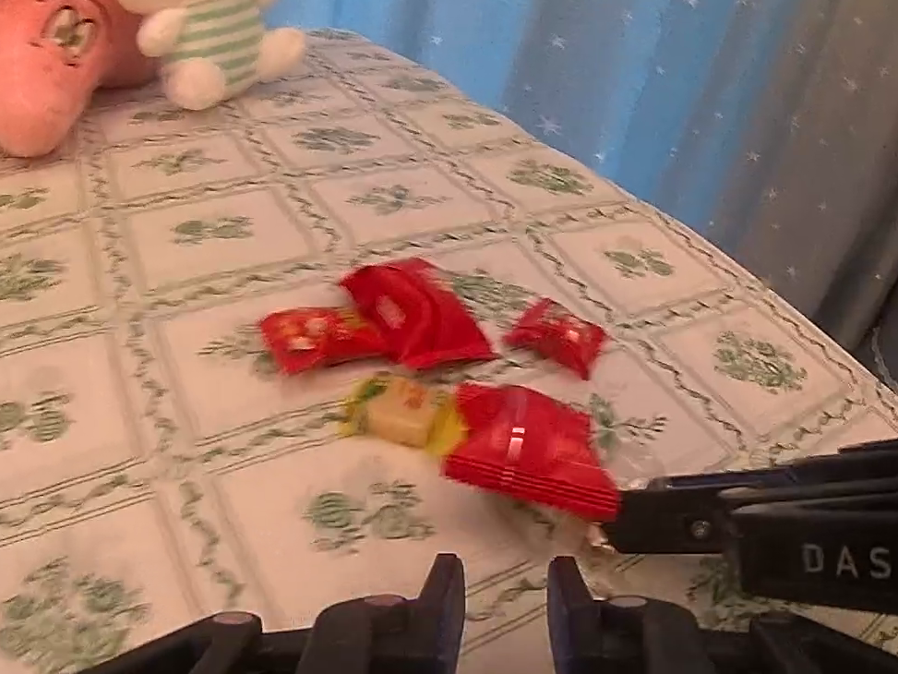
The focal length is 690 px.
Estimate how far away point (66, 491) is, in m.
0.189
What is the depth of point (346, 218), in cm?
33.1
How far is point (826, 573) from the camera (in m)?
0.123
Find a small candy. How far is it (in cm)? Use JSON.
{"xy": [304, 337], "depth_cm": 24.6}
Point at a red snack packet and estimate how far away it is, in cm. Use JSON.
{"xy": [426, 325], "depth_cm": 25.8}
